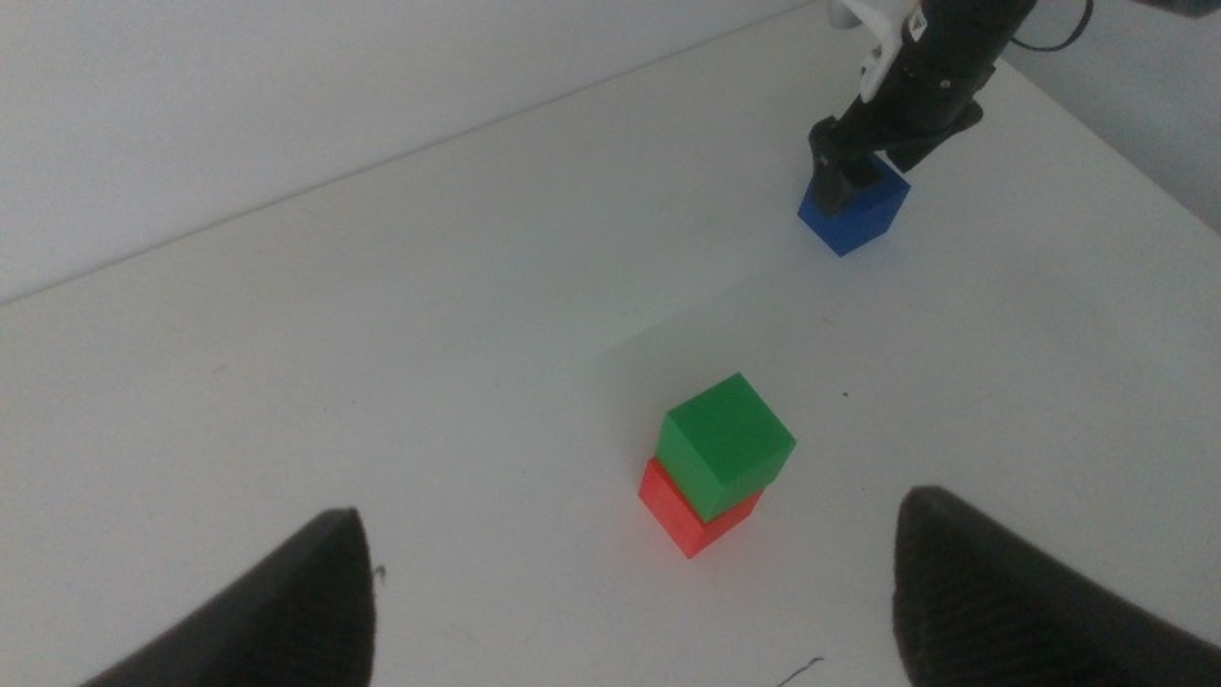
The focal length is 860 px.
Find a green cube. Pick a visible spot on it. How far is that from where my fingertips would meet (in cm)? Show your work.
Where the fingertips would meet: at (638, 568), depth ~ 11.9 cm
Green cube: at (727, 441), depth ~ 42.9 cm
Forward = object depth - fingertip depth = 42.9 - 11.9 = 31.0 cm
Right of the fingertips ~ 5.5 cm
Down from the fingertips ~ 1.8 cm
Straight-line distance = sqrt(forward**2 + right**2 + down**2) = sqrt(31.0**2 + 5.5**2 + 1.8**2) = 31.5 cm
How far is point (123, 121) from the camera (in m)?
0.52
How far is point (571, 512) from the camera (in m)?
0.54
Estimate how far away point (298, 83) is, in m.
0.57
